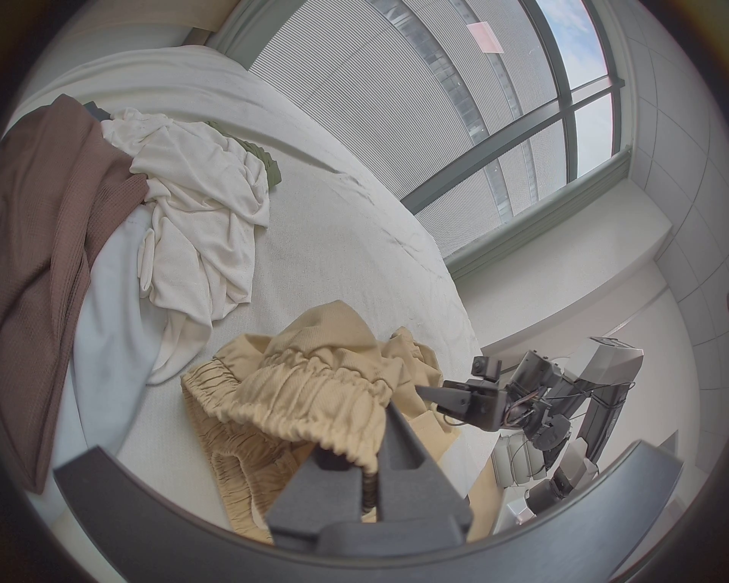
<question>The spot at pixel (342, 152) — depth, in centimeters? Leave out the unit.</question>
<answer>75.3</answer>
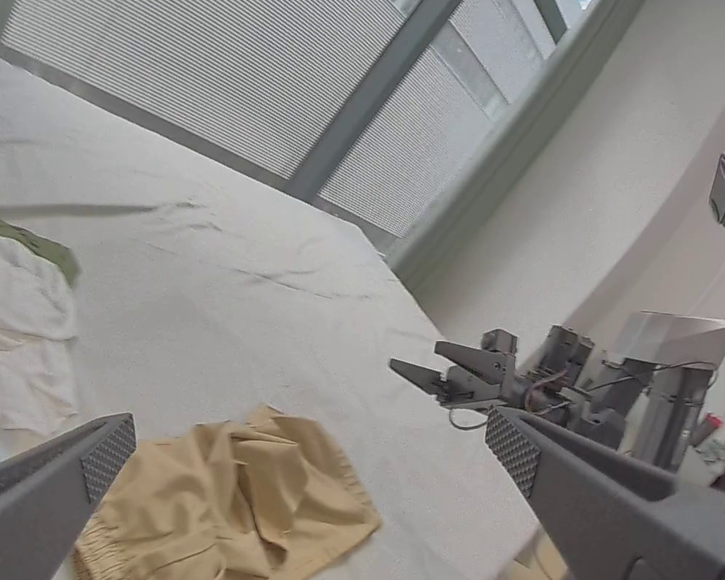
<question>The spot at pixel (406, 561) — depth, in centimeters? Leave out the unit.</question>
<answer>53.7</answer>
